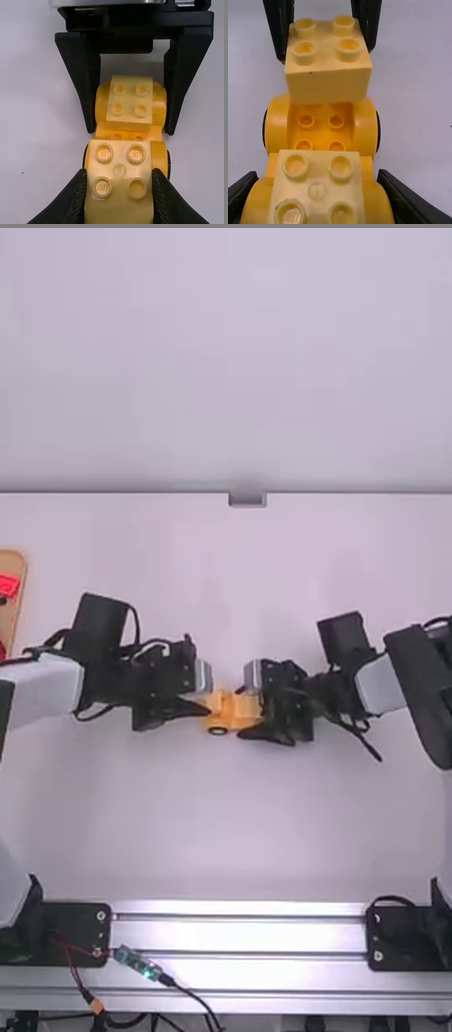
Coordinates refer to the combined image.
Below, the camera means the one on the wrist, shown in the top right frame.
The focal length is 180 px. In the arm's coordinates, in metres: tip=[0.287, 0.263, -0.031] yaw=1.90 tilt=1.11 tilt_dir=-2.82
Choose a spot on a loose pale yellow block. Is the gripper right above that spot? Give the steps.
Loose pale yellow block: at (328, 83)
Going straight down, the gripper lands at: (318, 181)
Gap right in the picture ≈ 0.003 m
Gap up in the picture ≈ 0.022 m
Picture right, in the arm's axes = (cos(yaw), sin(yaw)) = (cos(1.90), sin(1.90)) = (-0.323, 0.946)
Picture up, in the arm's axes = (-sin(yaw), cos(yaw)) = (-0.946, -0.323)
Move = gap right * picture right + gap up * picture up = 0.003 * (-0.323, 0.946) + 0.022 * (-0.946, -0.323) = (-0.022, -0.004) m
Target = tip + move = (0.287, 0.263) + (-0.022, -0.004) = (0.265, 0.259) m
Distance to move = sqrt((-0.022)^2 + (-0.004)^2) = 0.022 m
Lined up (within 0.02 m)? 0.022 >= 0.02, so no
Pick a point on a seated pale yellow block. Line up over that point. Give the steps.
Seated pale yellow block: at (316, 182)
Going straight down, the gripper lands at: (318, 181)
Gap right in the picture ≈ -0.001 m
Gap up in the picture ≈ -0.010 m
Picture right, in the arm's axes = (cos(yaw), sin(yaw)) = (cos(1.90), sin(1.90)) = (-0.323, 0.946)
Picture up, in the arm's axes = (-sin(yaw), cos(yaw)) = (-0.946, -0.323)
Move = gap right * picture right + gap up * picture up = -0.001 * (-0.323, 0.946) + (-0.010) * (-0.946, -0.323) = (0.010, 0.002) m
Target = tip + move = (0.287, 0.263) + (0.010, 0.002) = (0.297, 0.265) m
Distance to move = sqrt(0.010^2 + 0.002^2) = 0.010 m
Lined up already (within 0.02 m)? 0.010 < 0.02, so yes
